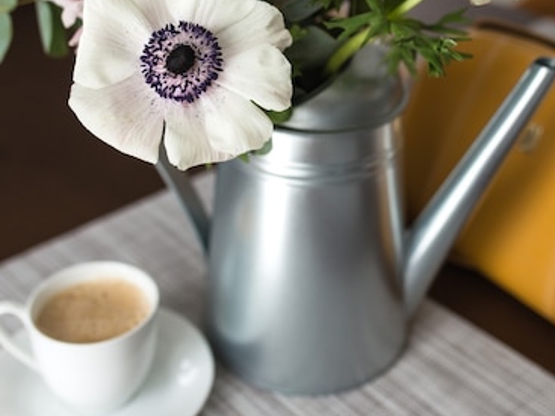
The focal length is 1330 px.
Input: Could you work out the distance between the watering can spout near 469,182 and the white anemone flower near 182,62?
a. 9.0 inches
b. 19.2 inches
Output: a
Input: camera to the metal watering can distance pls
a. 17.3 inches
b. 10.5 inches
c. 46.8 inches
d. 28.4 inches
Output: d
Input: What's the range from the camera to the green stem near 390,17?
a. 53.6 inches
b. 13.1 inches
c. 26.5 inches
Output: c
